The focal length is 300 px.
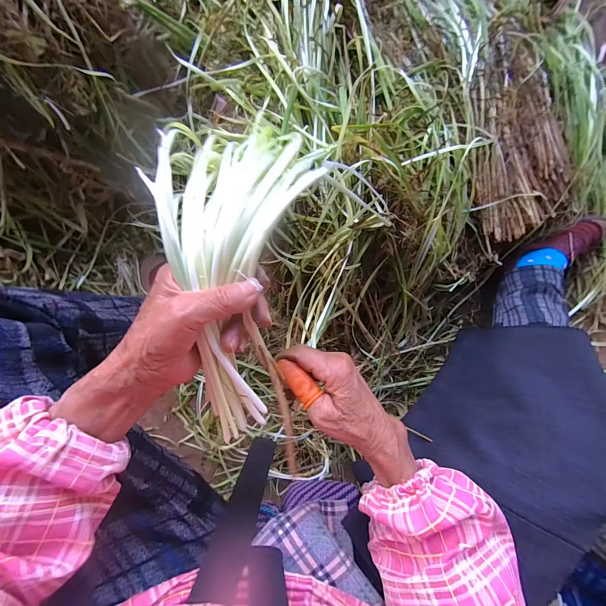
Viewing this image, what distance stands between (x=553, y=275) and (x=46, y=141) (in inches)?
30.66

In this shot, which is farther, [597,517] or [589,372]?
[589,372]

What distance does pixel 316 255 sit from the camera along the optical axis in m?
0.42

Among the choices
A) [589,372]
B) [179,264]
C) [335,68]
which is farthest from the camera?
[335,68]

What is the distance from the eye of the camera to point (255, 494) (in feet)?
1.03

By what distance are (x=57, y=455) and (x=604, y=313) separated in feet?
2.70

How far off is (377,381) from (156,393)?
0.39m

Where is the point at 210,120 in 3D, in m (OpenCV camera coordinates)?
(-0.142, -0.282, 0.457)

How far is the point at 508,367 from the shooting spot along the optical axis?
0.40 m

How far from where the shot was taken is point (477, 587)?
21.2 cm

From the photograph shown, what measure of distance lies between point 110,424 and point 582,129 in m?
0.78

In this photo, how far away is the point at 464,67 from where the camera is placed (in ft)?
1.41

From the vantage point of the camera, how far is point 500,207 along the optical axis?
0.48 meters

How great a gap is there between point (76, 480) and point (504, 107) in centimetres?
67.9

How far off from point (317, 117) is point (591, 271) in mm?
586

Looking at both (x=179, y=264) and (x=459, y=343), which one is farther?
(x=459, y=343)

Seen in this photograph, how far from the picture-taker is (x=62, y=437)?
0.562 ft

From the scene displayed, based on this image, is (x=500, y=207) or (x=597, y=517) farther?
(x=500, y=207)

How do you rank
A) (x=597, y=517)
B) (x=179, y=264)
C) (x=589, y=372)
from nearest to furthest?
(x=179, y=264)
(x=597, y=517)
(x=589, y=372)

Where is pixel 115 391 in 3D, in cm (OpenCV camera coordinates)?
(-11.7, 5.5, 18.4)

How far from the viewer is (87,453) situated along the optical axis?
178 mm

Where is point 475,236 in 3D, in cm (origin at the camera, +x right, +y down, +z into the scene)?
(28.1, -10.9, 48.3)

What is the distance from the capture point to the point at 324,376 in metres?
0.24
